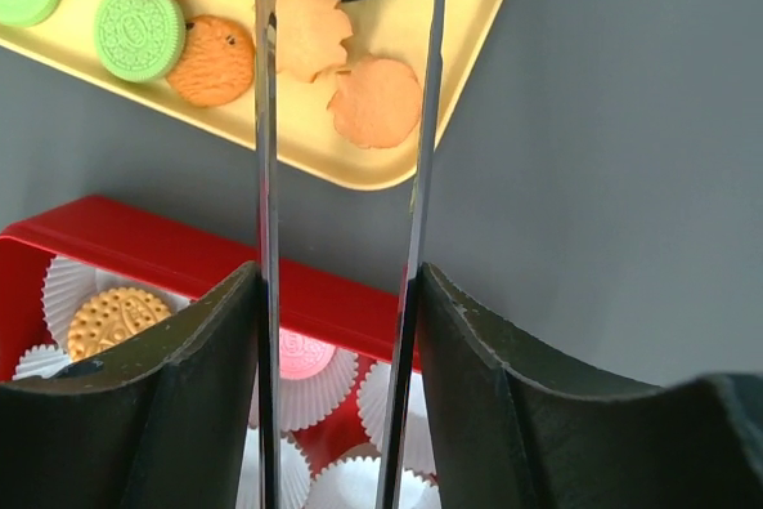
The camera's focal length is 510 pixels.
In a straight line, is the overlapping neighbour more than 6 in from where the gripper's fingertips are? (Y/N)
N
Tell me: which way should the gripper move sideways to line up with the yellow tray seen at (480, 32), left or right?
Right
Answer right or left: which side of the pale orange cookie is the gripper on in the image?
Right
